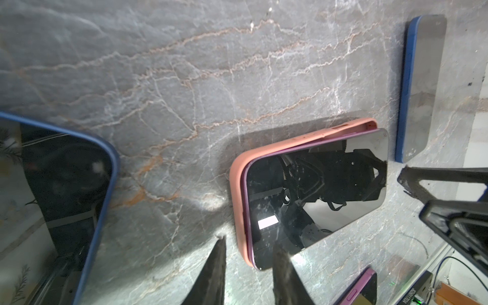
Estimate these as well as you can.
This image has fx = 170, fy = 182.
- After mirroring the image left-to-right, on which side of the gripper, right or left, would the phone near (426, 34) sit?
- left
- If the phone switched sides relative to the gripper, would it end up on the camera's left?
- yes
